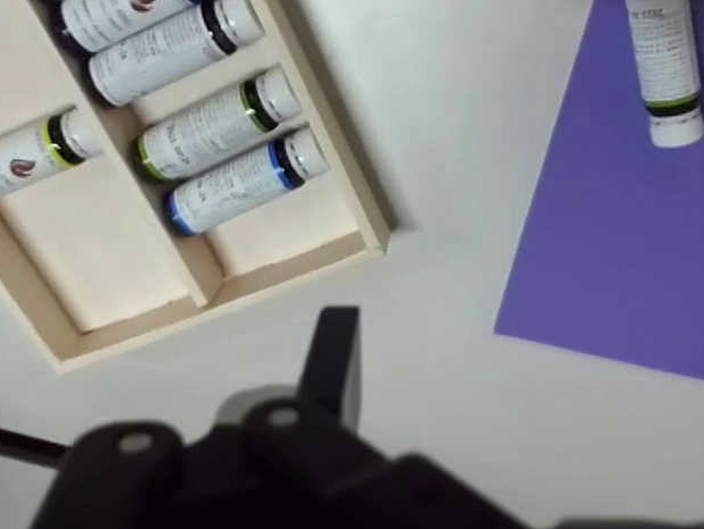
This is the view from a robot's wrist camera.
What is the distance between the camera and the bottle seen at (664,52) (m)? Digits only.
0.323
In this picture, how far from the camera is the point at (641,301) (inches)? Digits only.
15.7
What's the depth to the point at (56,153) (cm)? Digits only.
38.0
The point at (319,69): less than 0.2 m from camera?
No.
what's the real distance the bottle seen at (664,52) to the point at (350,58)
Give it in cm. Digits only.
13.4
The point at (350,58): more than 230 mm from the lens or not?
Yes.
